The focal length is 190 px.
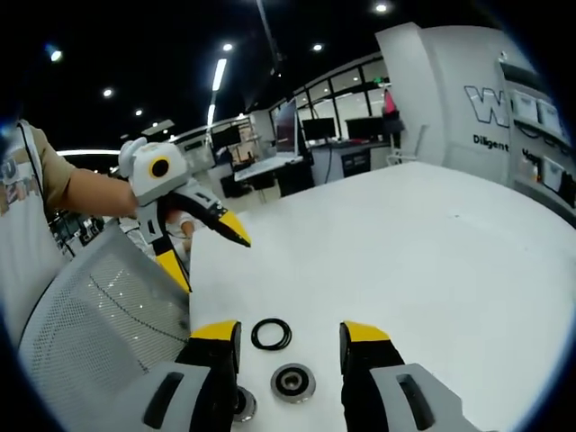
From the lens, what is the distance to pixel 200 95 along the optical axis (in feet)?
8.943

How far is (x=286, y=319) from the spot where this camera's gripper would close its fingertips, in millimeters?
113

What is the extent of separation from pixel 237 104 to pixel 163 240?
15.137 ft

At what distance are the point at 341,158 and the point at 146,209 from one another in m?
1.915

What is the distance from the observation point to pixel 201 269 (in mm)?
353

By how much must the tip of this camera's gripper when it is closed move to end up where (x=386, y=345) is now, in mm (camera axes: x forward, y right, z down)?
(-57, 41, -7)

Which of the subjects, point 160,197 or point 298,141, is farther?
point 298,141

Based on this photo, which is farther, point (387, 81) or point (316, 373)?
point (387, 81)

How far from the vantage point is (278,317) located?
0.748 feet

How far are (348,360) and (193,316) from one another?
25.8cm

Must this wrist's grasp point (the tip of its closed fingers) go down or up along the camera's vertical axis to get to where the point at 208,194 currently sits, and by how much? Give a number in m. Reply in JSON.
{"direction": "up", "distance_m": 0.104}

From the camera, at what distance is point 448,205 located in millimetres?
385

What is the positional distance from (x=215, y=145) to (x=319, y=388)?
344.3cm

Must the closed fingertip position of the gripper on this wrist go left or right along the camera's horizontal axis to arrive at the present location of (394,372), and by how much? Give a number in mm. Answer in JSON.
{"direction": "right", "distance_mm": 34}

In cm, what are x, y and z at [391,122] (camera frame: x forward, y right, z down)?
(181.6, 121.0, -126.5)

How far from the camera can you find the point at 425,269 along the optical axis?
238mm

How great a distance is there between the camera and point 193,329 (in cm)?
22.2

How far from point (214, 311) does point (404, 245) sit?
0.336 m

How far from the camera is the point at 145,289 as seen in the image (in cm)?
22.6

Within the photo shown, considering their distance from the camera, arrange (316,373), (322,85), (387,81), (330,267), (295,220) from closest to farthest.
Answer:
(316,373)
(330,267)
(295,220)
(387,81)
(322,85)

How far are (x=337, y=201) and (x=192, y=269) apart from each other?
41.1 cm

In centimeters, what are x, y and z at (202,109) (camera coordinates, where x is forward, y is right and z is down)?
(329.1, -195.1, -261.5)

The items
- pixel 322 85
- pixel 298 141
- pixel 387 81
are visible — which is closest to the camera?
pixel 298 141

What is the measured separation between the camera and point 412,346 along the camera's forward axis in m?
0.147

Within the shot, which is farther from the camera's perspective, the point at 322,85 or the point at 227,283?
the point at 322,85

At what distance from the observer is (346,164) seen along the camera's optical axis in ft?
6.136

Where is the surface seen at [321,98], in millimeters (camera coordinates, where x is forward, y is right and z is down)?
(3319, 656, -2724)
